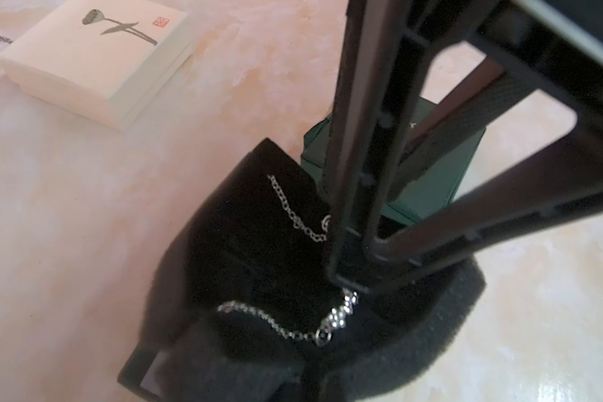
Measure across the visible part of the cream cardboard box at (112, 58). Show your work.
Real size ~ 9.1 cm
Opposite edges: (56, 9), (154, 95)
Apparent size = sqrt((154 - 56)**2 + (95 - 9)**2) = 130 px
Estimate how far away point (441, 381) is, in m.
0.194
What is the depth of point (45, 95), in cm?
28.3
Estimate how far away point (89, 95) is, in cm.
25.6
